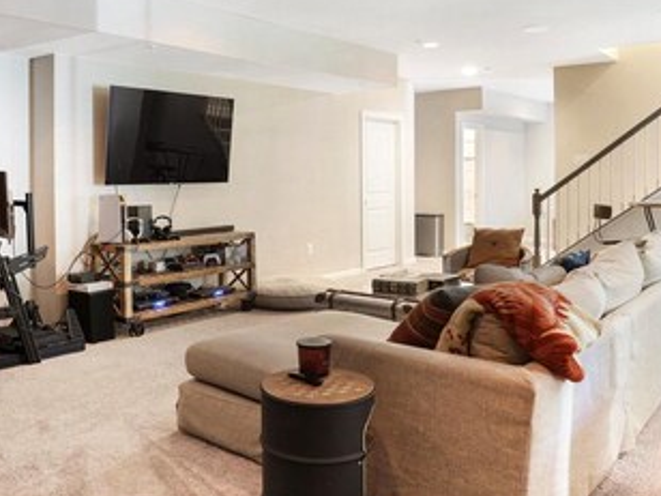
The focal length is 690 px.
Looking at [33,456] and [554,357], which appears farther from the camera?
[33,456]

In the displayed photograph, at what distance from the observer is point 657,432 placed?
11.1 ft

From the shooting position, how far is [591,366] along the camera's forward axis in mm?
2593

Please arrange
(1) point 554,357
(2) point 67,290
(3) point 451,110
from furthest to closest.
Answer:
(3) point 451,110 → (2) point 67,290 → (1) point 554,357

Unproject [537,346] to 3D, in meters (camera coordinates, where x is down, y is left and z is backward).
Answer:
(0.30, -0.64, -2.21)

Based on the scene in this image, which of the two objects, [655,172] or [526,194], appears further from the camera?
[526,194]

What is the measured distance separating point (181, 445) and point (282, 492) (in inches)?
44.0

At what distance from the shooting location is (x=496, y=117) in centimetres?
1091

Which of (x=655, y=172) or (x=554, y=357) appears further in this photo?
(x=655, y=172)

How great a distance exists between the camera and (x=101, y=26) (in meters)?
4.41

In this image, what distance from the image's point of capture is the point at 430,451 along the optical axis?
2.34m

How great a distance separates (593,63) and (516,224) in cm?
418

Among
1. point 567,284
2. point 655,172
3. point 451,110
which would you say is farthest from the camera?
point 451,110

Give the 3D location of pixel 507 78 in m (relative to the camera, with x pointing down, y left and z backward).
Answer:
(-2.31, -2.37, -9.30)

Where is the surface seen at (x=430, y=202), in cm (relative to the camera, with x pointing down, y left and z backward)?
(-72, -153, -1076)

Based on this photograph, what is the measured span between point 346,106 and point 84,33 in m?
4.02

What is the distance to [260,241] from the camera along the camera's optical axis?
22.9ft

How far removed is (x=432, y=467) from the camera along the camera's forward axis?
2.35 m

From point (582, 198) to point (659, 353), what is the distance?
200 inches

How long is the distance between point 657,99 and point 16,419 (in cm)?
734

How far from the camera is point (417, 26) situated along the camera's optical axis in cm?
594

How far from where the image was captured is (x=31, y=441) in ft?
10.4

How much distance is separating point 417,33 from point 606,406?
4.29m
